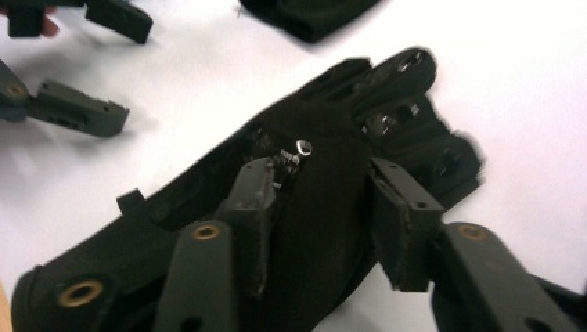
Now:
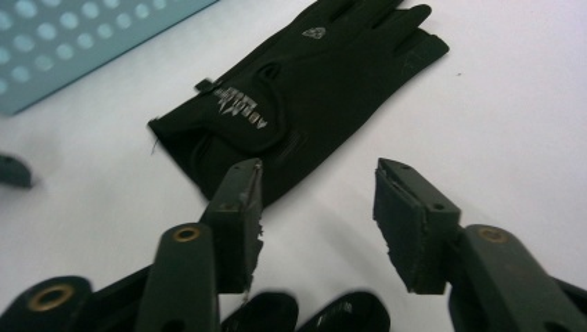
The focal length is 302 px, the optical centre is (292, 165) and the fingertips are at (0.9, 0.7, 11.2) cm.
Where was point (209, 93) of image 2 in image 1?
out of view
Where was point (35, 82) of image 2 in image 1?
out of view
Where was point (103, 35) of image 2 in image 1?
out of view
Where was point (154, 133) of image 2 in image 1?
[238, 1]
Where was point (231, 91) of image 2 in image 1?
out of view
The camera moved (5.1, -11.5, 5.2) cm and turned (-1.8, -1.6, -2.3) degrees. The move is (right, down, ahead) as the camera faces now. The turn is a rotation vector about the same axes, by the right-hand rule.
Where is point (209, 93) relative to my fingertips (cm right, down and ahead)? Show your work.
Match in image 1: out of view, so can't triangulate
Depth ~ 18.0 cm
Right of the camera = (x - centre x) * depth / focal length = (209 - 292) * 18.0 / 302 = -4.9 cm
Down from the camera = (y - centre y) * depth / focal length = (93 - 165) * 18.0 / 302 = -4.3 cm
Offset = (right, down, depth) - fingertips = (-4.9, -4.3, 18.0) - (0.9, 0.7, 11.2) = (-5.8, -5.0, 6.8) cm
Between the fingers? no
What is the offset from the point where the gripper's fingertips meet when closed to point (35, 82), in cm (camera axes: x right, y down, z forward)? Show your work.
Match in image 1: out of view, so can't triangulate
Depth ~ 20.6 cm
Right of the camera ~ -17.8 cm
Down from the camera ~ -5.8 cm
Offset = (right, down, depth) - fingertips = (-17.8, -5.8, 20.6) - (0.9, 0.7, 11.2) = (-18.7, -6.5, 9.4) cm
Between the fingers? no
